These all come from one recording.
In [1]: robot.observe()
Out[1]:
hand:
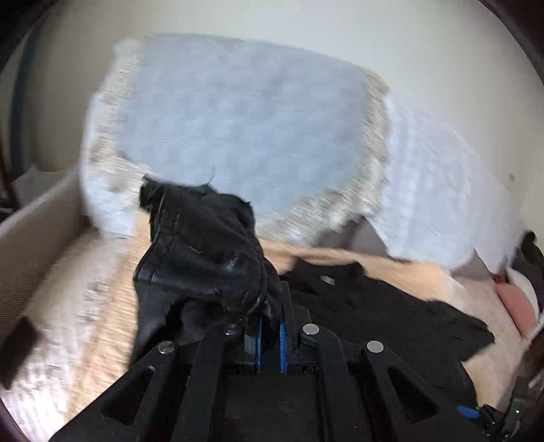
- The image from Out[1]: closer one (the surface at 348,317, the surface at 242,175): The surface at 348,317
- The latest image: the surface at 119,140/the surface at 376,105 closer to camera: The surface at 119,140
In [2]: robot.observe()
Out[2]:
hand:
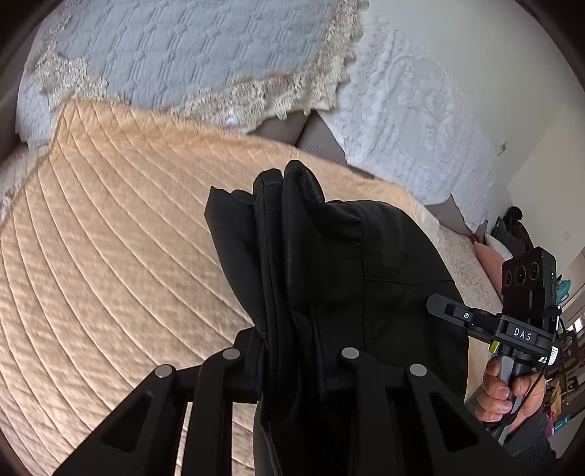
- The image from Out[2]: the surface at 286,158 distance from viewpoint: 44.4 cm
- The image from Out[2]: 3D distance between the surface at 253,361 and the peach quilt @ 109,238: 21.9 cm
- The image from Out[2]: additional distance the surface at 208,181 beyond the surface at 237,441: 18.9 cm
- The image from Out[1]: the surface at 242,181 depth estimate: 42.3 cm
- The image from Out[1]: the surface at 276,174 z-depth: 42.5 cm
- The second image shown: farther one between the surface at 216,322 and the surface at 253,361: The surface at 216,322
